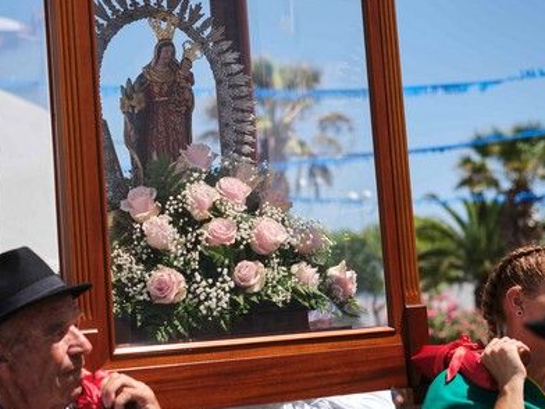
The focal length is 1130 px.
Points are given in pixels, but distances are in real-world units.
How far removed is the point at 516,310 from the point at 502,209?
25.9 m

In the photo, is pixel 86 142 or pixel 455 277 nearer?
pixel 86 142

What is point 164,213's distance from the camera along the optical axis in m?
3.28

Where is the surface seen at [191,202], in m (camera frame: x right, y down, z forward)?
(-0.24, -0.01, 3.32)

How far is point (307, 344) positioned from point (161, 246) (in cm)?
52

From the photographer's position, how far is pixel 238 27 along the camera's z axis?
3.68 m

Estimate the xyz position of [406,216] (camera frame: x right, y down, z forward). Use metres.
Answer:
(0.42, 0.04, 3.54)

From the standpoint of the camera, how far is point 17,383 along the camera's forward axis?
2.59 meters

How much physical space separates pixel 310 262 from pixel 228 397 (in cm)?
57

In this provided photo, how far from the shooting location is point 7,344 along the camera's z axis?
2.59 meters

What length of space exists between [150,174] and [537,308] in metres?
1.17

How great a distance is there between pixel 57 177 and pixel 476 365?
121 cm

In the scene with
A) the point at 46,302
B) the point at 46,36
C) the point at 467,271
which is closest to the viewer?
the point at 46,302

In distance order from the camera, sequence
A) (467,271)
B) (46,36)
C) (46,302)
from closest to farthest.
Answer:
(46,302)
(46,36)
(467,271)

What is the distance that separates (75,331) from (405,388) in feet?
4.03

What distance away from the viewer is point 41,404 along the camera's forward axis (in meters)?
2.58

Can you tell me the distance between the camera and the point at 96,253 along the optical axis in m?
3.02

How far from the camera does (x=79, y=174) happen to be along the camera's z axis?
3.02 meters

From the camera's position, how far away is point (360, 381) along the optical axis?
3373mm

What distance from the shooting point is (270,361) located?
3234 mm

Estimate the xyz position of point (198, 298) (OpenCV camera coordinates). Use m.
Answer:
(-0.21, 0.27, 3.25)

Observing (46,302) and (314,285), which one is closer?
(46,302)
